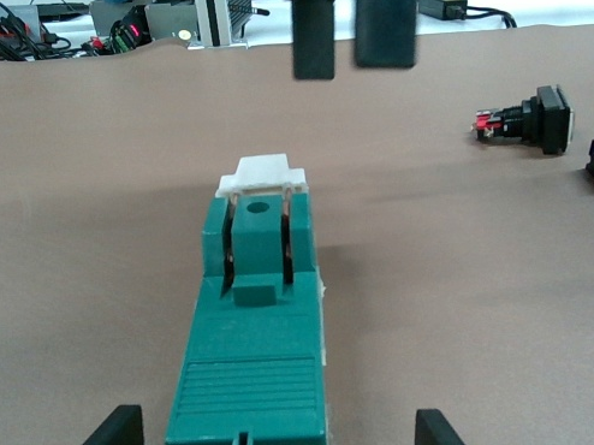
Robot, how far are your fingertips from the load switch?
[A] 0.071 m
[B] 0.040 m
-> [B]
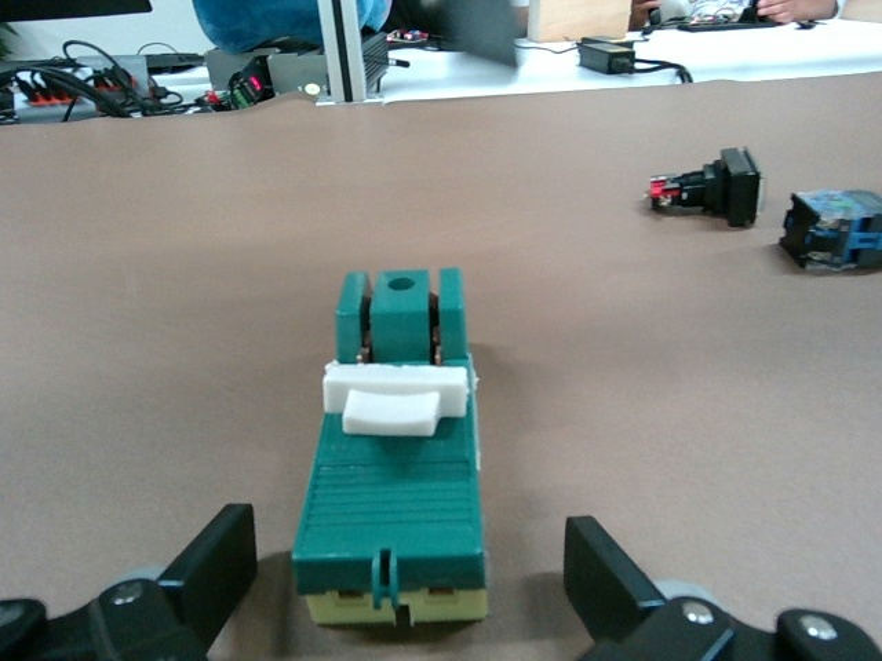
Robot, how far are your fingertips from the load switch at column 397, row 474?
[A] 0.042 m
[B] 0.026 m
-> [A]
